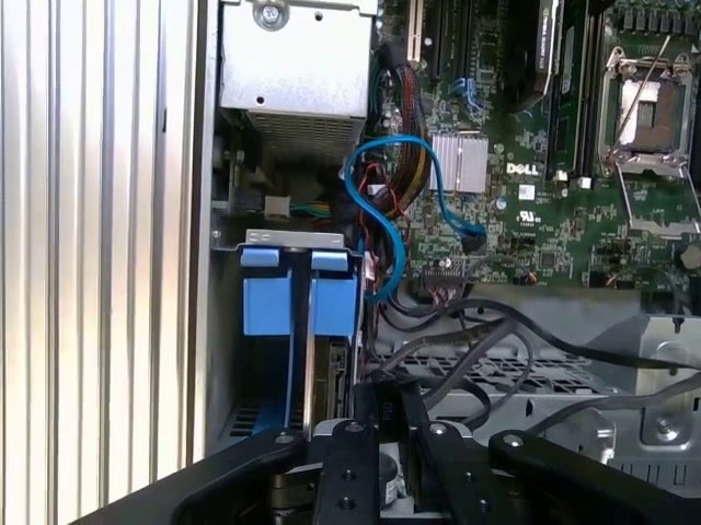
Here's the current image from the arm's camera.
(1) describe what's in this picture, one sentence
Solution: A black gripper is over an open Dell computer case, with a motherboard, cables and a metal box visible inside and a ridged, light-coloured surface to the left.
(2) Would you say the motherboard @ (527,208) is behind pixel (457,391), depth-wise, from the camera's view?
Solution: yes
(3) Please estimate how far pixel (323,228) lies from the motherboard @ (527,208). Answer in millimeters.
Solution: 174 mm
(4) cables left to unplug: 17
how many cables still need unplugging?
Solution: There are 17 cables left to unplug.
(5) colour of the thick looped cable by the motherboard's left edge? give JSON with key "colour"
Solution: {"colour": "blue"}
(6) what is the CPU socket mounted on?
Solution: The CPU socket is mounted on the motherboard.
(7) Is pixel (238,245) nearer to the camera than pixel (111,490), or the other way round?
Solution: pixel (238,245)
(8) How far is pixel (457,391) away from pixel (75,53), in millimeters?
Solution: 365 mm
